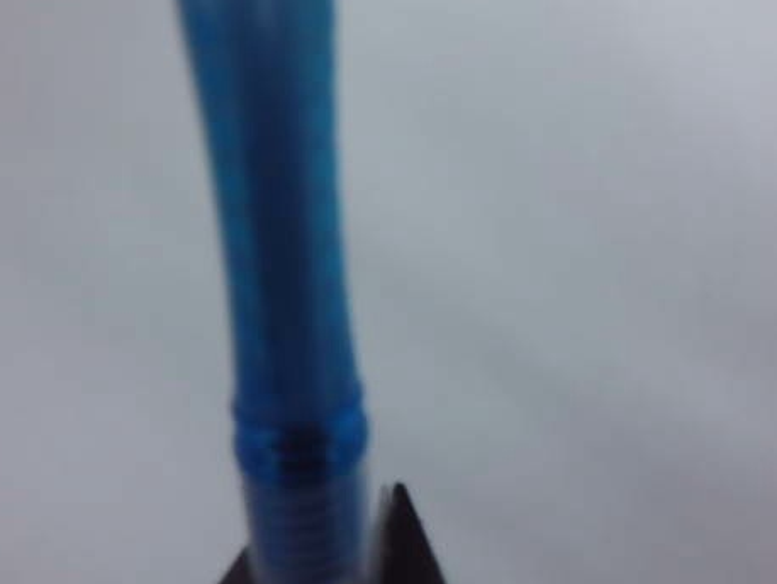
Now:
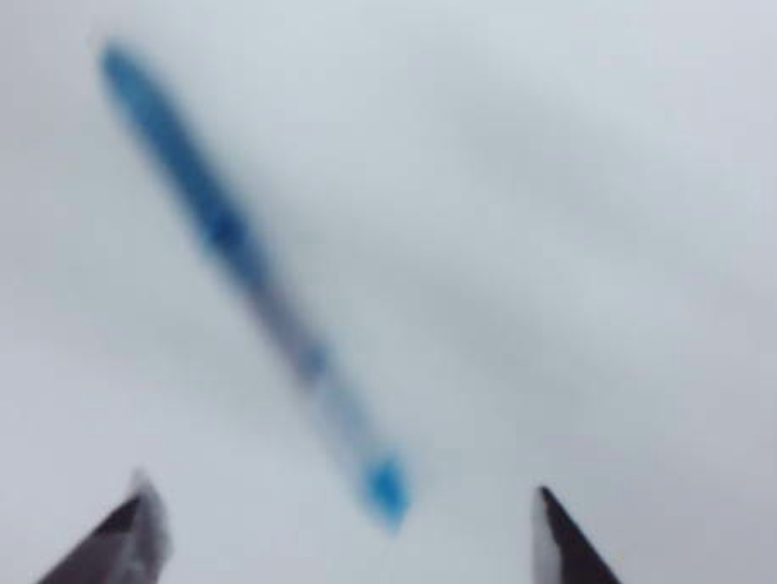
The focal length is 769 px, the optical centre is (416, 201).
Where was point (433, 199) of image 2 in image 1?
[564, 294]
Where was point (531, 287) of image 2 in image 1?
[643, 385]
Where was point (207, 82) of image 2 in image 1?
[376, 164]
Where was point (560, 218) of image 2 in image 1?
[679, 325]
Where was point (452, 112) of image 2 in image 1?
[593, 219]
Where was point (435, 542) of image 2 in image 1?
out of view
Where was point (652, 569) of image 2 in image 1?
out of view
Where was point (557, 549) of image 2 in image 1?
on the gripper
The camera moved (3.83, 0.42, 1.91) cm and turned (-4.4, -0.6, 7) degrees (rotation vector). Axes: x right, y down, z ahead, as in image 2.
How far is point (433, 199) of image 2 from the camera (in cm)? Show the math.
Match in image 1: (564, 294)
Lens distortion: small
Corrected for the turn = (564, 294) rotated by (4.4, 0.6, -7) degrees = (578, 216)
Shift in x = 578 − 433 = 145 px
Pixels from centre = 578 − 416 = 162 px
Depth = (focal length × move right − pixels from centre × move ahead) / shift = (769 × 3.83 − 162 × 1.91) / 145 = (2945.27 − 309.42) / 145 = 2635.85 / 145 = 18.2 cm
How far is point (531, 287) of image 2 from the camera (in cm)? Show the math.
Match in image 1: (643, 385)
Lens distortion: small
Corrected for the turn = (643, 385) rotated by (4.4, 0.6, -7) degrees = (666, 295)
Shift in x = 666 − 531 = 135 px
Pixels from centre = 666 − 416 = 250 px
Depth = (focal length × move right − pixels from centre × move ahead) / shift = (769 × 3.83 − 250 × 1.91) / 135 = (2945.27 − 477.5) / 135 = 2467.77 / 135 = 18.3 cm
